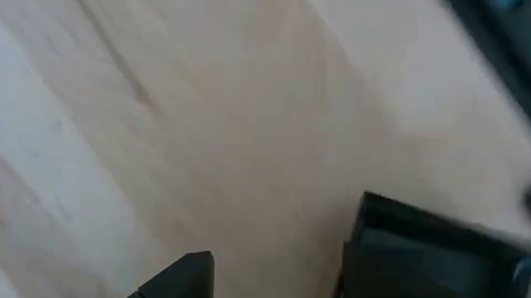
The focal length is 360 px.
- State the distance between the gripper fingertips and the small black square plate near <439, 236>. Roughly is fine. Tell me briefly.
- About 0.06 m.
